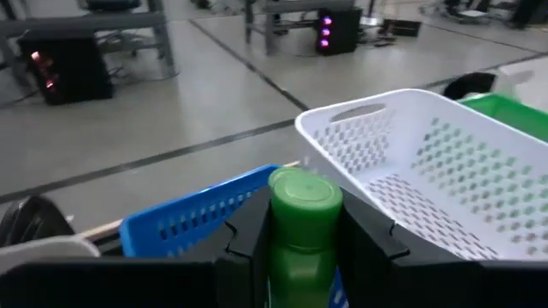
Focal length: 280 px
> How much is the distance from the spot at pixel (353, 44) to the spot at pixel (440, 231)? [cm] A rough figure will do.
approx. 358 cm
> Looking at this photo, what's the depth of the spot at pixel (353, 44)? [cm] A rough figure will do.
approx. 341 cm
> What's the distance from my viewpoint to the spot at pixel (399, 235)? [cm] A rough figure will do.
approx. 7 cm
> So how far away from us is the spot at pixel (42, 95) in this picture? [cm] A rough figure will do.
approx. 233 cm
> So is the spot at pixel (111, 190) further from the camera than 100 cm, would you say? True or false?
true
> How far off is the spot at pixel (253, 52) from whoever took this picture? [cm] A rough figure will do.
approx. 343 cm
